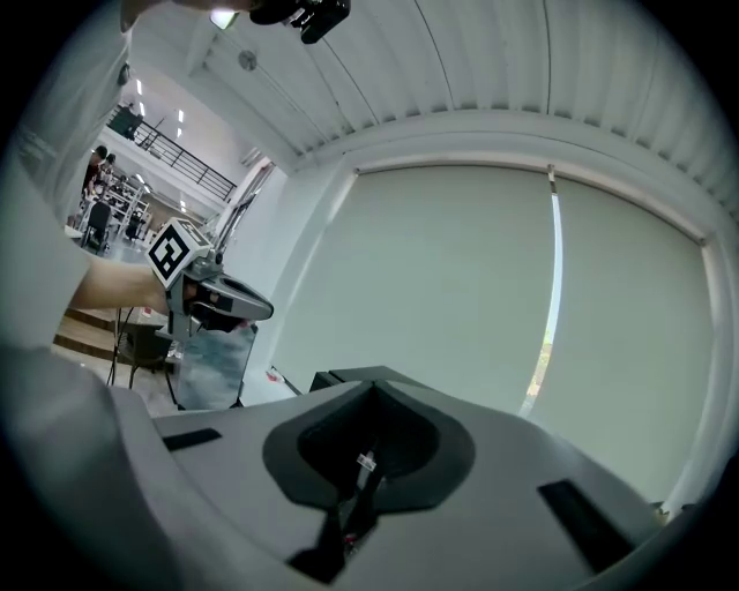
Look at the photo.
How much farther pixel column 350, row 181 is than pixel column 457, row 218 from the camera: sixty centimetres.
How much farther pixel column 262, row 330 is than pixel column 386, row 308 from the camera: twenty-four centimetres.
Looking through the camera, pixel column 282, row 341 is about one hundred thirty-nine centimetres away.
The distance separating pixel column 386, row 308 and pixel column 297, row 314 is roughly eighty centimetres.
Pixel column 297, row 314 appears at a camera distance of one hundred thirty-eight centimetres.
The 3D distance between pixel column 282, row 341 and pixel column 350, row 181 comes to one hundred sixty-six centimetres.
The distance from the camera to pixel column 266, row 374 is one hundred thirty-three centimetres.
